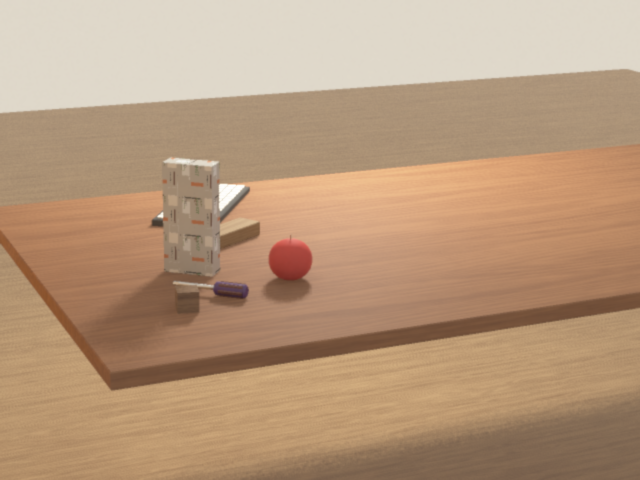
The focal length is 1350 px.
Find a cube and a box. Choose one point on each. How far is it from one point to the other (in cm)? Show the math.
Cube: pixel (187, 299), depth ≈ 222.5 cm
Box: pixel (191, 216), depth ≈ 239.2 cm
Gap in the image plane ≈ 14.0 cm
Depth gap = 239.2 − 222.5 = 16.7 cm
Total distance = √(gap in the image plane² + depth gap²) = √(14.0² + 16.7²) = 21.8 cm
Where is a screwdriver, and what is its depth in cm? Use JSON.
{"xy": [222, 288], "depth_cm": 230.0}
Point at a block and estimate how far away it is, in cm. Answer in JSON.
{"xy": [238, 231], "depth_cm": 260.8}
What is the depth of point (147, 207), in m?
2.847
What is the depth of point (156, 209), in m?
2.833
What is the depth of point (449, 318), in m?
2.225
